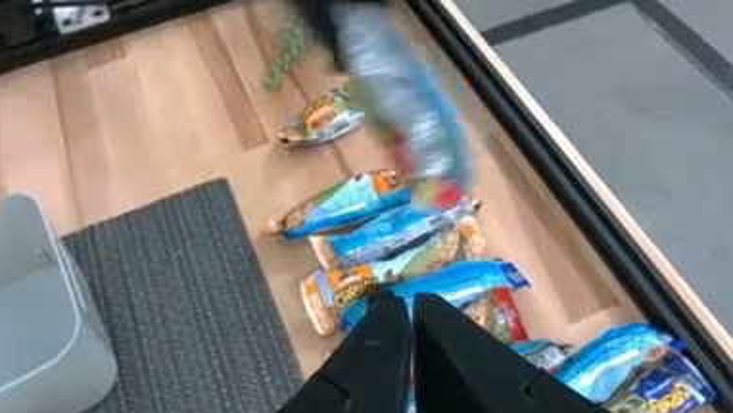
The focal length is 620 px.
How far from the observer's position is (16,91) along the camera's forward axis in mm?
590

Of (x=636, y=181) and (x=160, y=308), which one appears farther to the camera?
(x=636, y=181)

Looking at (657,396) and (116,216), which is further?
(116,216)

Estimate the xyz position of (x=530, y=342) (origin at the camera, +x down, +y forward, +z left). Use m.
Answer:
(0.088, 0.402, -0.105)

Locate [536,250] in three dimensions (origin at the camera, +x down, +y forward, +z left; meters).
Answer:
(0.033, 0.460, -0.124)

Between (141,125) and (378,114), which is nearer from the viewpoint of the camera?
(378,114)

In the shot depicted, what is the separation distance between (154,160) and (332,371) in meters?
0.492

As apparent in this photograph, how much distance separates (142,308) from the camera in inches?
17.64

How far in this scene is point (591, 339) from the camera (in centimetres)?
41.8

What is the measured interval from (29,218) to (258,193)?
165mm

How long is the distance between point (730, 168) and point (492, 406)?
1701 millimetres

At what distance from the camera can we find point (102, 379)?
0.392m

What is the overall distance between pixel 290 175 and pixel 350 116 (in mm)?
71

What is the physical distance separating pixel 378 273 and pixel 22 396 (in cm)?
22.3

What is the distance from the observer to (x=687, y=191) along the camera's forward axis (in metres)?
1.493

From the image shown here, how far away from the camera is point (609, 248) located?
1.447 ft

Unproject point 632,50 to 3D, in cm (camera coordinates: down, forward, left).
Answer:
(-43.8, 177.6, -74.8)

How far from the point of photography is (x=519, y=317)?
41.7 centimetres

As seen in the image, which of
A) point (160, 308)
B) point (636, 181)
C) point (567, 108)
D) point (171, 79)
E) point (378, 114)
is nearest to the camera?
point (378, 114)

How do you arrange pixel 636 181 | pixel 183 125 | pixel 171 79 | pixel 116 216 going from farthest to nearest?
pixel 636 181 > pixel 171 79 > pixel 183 125 > pixel 116 216

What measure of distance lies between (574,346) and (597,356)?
0.092 ft

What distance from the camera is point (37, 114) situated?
1.868ft

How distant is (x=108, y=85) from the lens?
0.587m
